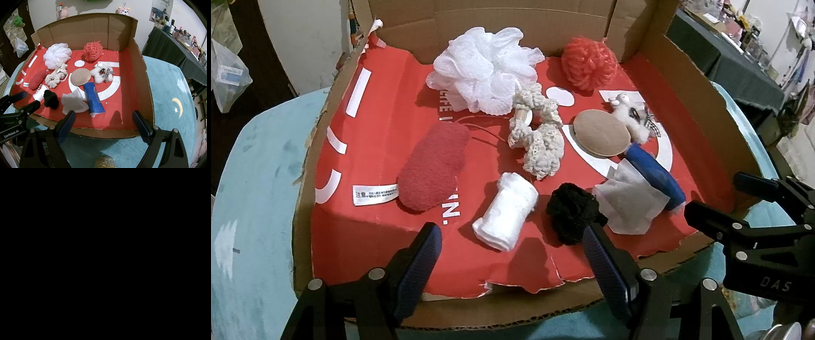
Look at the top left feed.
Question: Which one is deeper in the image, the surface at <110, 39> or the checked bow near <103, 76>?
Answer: The surface at <110, 39>.

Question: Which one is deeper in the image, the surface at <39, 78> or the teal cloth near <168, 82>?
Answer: The teal cloth near <168, 82>.

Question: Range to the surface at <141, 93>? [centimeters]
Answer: 12.9 centimeters.

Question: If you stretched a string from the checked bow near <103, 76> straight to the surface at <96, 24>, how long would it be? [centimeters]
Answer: 16.3 centimeters.

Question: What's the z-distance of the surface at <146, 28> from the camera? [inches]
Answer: 26.9 inches.

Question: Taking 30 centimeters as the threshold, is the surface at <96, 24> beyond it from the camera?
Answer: No.

